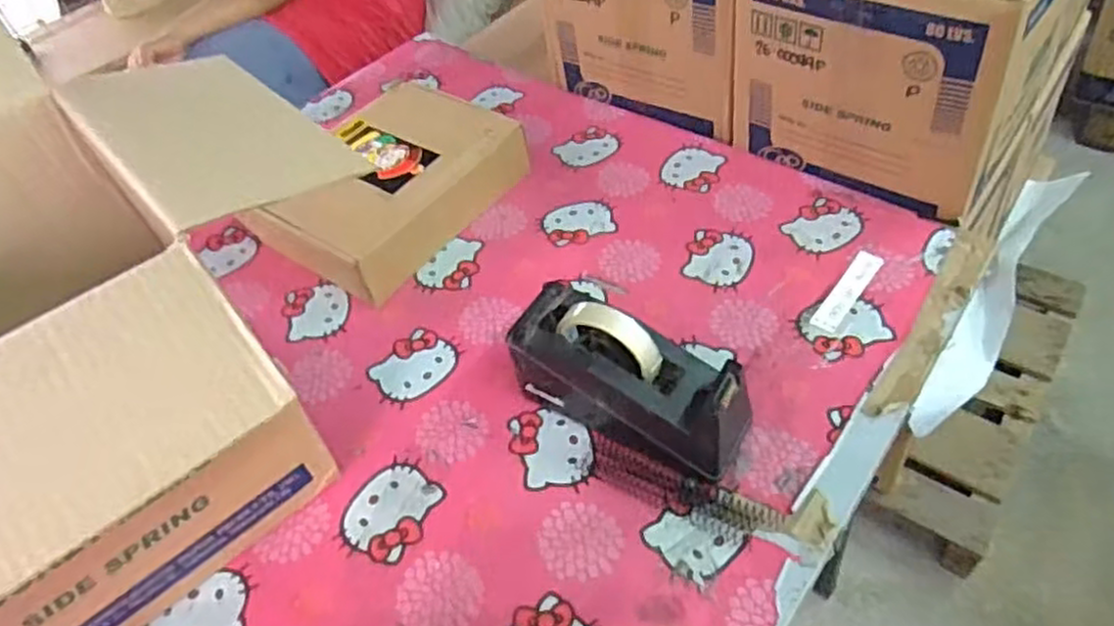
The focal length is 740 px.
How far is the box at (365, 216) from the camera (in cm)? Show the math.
Edge pixels: (303, 266), (482, 106)
Real size ≈ 28.8 cm
Apparent size = sqrt((482 - 303)^2 + (266 - 106)^2) = 240 px
Distance = focal length * real size / apparent size = 740 * 28.8 / 240 = 88.8 cm
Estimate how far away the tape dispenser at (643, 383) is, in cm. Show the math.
Edge pixels: (512, 326), (746, 435)
Real size ≈ 22.3 cm
Apparent size = sqrt((746 - 512)^2 + (435 - 326)^2) = 258 px
Distance = focal length * real size / apparent size = 740 * 22.3 / 258 = 64.0 cm
